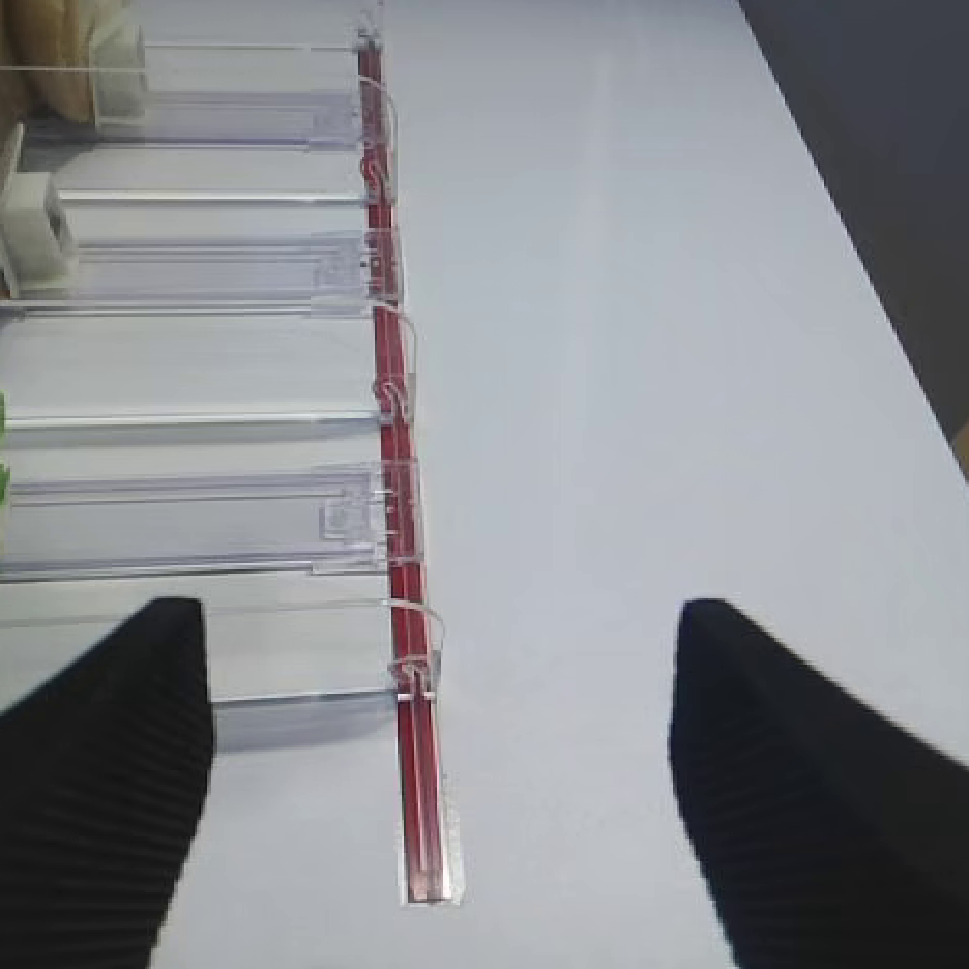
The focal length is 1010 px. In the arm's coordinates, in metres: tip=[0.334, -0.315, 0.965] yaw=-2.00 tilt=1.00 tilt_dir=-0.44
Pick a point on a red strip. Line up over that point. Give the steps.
Red strip: pixel (406, 591)
Where the gripper would land: (424, 961)
Offset right in the image ≈ -0.008 m
Offset up in the image ≈ 0.105 m
Image right, in the arm's axes = (cos(yaw), sin(yaw)) = (cos(-2.00), sin(-2.00)) = (-0.416, -0.909)
Image up, in the arm's axes = (-sin(yaw), cos(yaw)) = (0.909, -0.416)
Move = offset right · image right + offset up · image up = -0.008 · (-0.416, -0.909) + 0.105 · (0.909, -0.416) = (0.099, -0.036) m
Goal = tip + move = (0.334, -0.315) + (0.099, -0.036) = (0.433, -0.351) m
Distance to move = √(0.099² + (-0.036)²) = 0.105 m
Already lined up (within 0.02 m)? 0.105 ≥ 0.02, so no
